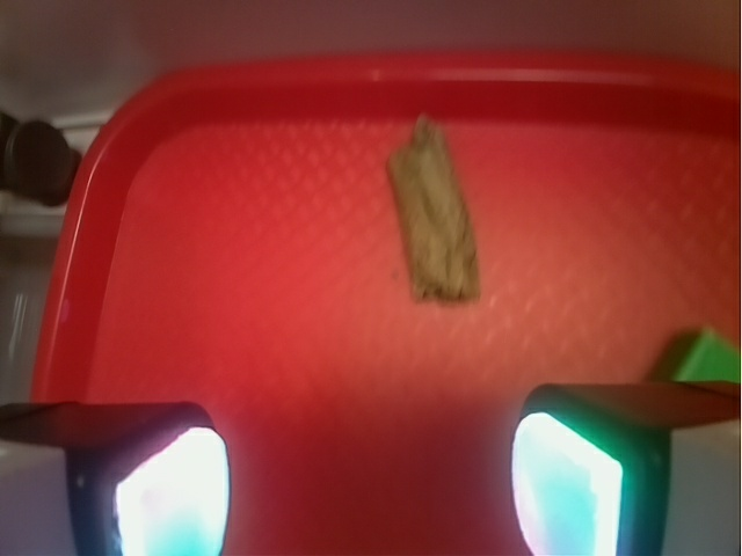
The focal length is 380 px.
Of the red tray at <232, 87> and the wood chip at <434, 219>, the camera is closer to the wood chip.
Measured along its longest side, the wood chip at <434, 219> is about 7 cm.
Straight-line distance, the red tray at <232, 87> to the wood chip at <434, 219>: 10 cm.
